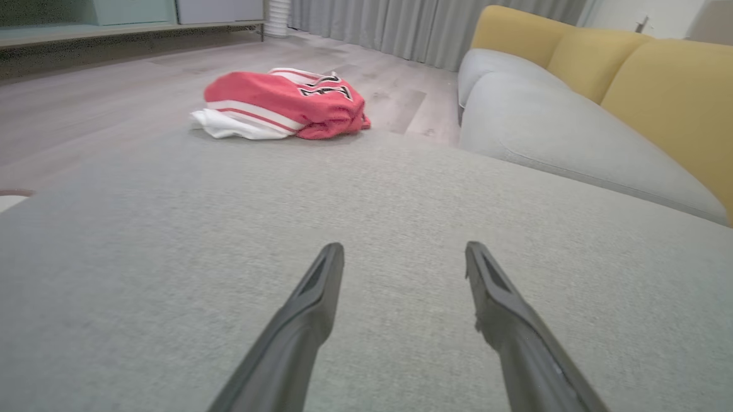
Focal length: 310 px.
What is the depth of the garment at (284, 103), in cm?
37.5
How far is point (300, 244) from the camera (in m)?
0.23
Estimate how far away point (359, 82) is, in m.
2.15
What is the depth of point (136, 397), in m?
0.14
